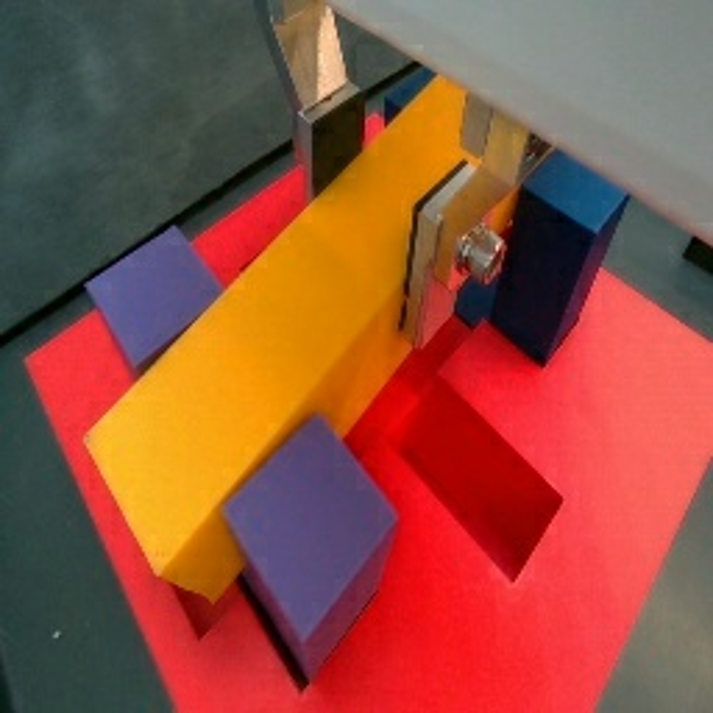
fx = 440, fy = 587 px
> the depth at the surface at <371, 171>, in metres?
0.139 m.
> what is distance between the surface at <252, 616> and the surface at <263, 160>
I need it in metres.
0.298 m.
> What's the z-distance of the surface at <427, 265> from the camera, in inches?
4.4 in.
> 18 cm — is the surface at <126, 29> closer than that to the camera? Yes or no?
No.
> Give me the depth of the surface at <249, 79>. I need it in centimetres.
35.0 cm.
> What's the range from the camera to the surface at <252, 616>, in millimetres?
144 mm.
